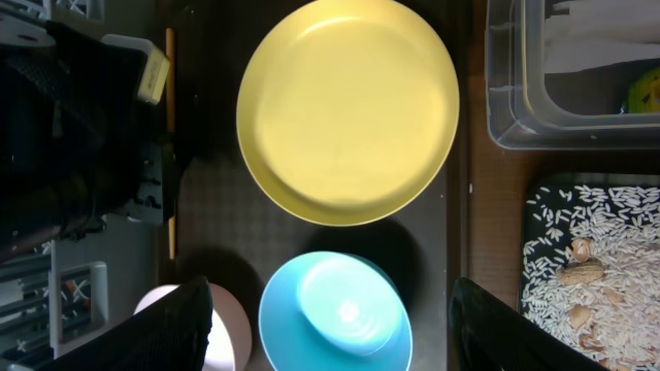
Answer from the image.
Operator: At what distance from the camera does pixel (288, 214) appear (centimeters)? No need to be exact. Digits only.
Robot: 31
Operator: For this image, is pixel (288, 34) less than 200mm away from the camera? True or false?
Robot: false
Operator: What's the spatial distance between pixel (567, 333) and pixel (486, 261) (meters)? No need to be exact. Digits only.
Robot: 0.07
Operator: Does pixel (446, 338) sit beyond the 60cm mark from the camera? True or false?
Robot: false
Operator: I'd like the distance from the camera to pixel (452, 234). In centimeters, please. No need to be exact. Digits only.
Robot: 26
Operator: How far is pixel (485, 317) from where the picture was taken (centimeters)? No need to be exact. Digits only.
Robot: 7
